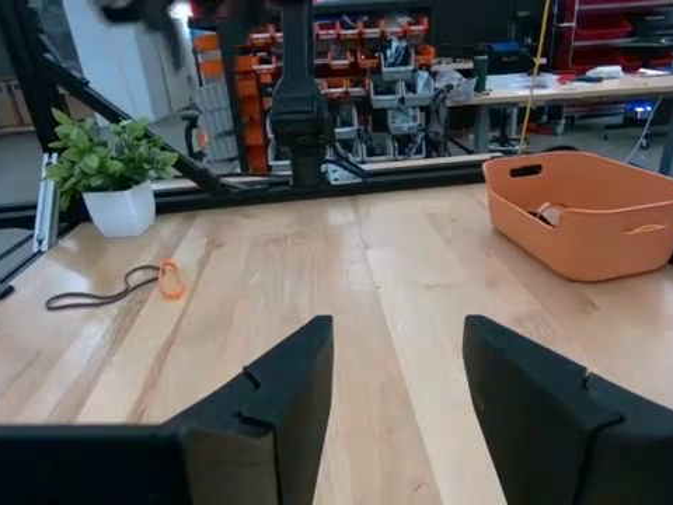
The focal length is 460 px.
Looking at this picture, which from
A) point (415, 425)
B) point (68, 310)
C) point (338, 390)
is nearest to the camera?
point (415, 425)

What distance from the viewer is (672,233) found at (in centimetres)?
40.2

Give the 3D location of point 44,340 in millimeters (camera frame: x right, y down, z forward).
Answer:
(-261, 78, 414)

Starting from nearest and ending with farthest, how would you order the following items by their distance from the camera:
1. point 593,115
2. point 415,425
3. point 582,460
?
1. point 582,460
2. point 415,425
3. point 593,115

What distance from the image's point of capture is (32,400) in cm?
34.0

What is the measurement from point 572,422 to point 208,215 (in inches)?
26.25

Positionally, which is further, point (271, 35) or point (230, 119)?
point (230, 119)

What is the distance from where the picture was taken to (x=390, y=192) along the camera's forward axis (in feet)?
2.349

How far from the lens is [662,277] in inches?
16.62

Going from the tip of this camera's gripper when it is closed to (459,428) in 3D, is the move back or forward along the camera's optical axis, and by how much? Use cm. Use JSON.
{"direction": "forward", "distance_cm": 17.4}

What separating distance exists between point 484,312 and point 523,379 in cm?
33.8

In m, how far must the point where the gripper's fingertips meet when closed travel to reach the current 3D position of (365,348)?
0.261

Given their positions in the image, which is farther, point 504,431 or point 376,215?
point 376,215

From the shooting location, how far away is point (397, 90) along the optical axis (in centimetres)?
210.0

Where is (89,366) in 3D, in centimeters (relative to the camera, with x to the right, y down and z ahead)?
(-19.9, 9.2, 37.2)

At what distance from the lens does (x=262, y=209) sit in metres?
0.693

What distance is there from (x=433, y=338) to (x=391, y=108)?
1.904 meters

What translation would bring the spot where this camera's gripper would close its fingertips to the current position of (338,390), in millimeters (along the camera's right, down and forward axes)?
(-13, 79, 214)

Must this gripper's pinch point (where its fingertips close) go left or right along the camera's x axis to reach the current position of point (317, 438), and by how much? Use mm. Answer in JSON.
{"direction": "left", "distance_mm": 18}

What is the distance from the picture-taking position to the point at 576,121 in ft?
13.867

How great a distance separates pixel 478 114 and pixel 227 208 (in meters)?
2.047

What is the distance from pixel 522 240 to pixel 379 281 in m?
0.163

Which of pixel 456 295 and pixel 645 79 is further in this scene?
pixel 645 79

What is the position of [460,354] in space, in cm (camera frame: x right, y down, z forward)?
(9.6, 7.8, 34.8)

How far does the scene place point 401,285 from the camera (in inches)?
17.72

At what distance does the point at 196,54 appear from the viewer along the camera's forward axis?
244.2cm

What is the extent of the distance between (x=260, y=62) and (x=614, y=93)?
67.89 inches
